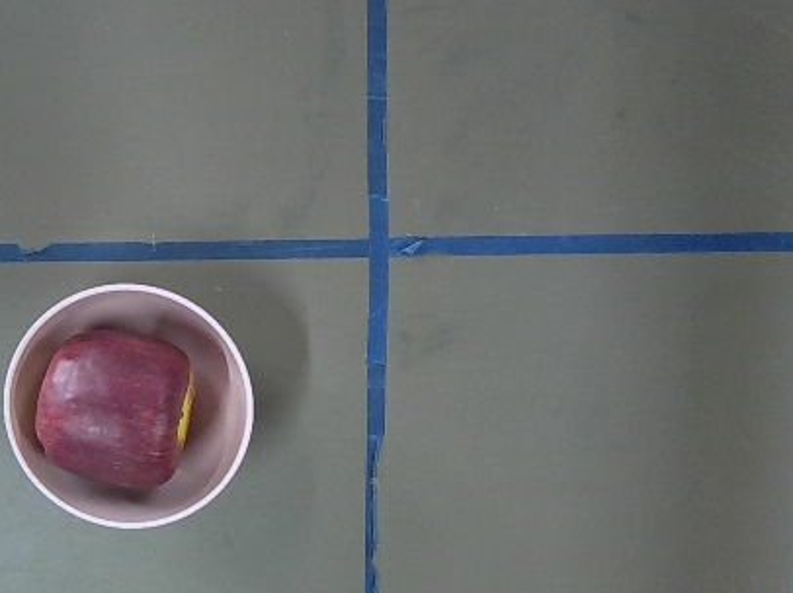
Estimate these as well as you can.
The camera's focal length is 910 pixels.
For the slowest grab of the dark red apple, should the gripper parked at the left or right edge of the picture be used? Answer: right
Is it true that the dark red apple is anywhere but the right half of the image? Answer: yes
